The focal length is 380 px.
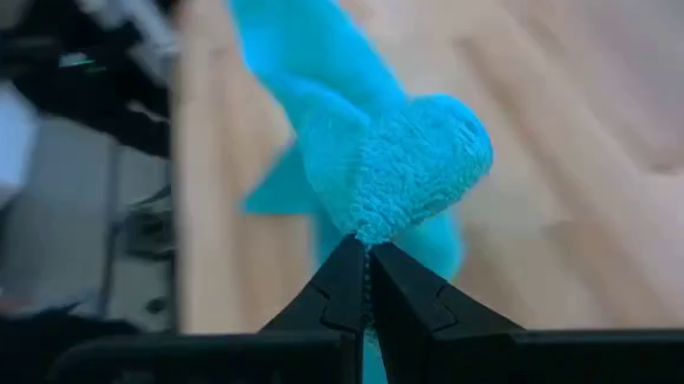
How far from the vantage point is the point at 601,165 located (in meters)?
0.205

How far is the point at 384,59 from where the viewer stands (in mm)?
317

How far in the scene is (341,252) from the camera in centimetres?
9.1

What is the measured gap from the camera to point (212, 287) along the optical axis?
0.344 meters

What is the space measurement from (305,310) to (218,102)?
1.367 feet

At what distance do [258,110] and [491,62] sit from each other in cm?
22.9

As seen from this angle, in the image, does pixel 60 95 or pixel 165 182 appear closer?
pixel 165 182

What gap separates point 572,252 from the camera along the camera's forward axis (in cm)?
20.1

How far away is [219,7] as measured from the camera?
51.8cm

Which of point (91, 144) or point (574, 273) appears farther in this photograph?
point (91, 144)

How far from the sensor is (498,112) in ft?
0.810

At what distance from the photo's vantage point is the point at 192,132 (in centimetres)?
44.6

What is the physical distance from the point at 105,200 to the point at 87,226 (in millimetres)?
215

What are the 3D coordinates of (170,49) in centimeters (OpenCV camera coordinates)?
(-25.4, -21.1, 55.5)

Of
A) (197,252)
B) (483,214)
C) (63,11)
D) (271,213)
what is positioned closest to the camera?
(483,214)

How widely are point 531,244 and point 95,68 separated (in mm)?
776

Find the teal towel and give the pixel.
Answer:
[398,163]

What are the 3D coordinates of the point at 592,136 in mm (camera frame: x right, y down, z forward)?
(140, -31, 212)
